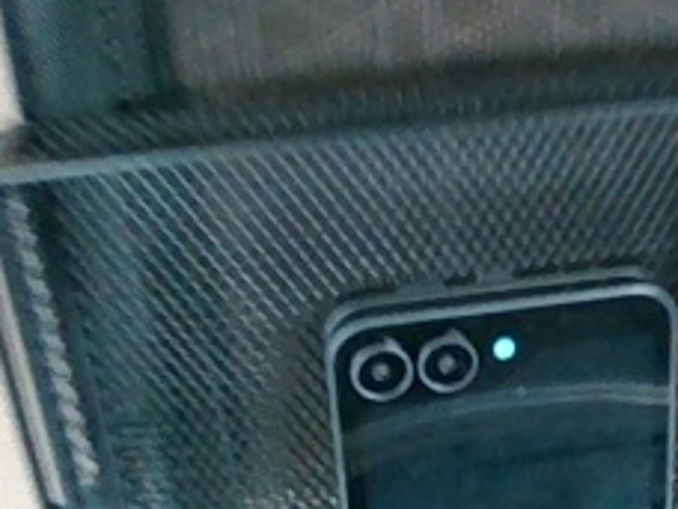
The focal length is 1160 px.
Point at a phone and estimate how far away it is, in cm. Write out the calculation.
Location: (501, 412)
Endpoints: (341, 474), (675, 437)
Span in pixels = √((675 − 341)² + (474 − 437)²) = 336 px
True span ≈ 7.1 cm
Distance from the camera = focal length × true span / span in pixels = 1160 × 7.1 / 336 = 24.5 cm
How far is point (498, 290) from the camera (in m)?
0.23
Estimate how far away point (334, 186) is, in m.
0.22
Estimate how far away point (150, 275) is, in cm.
22.4
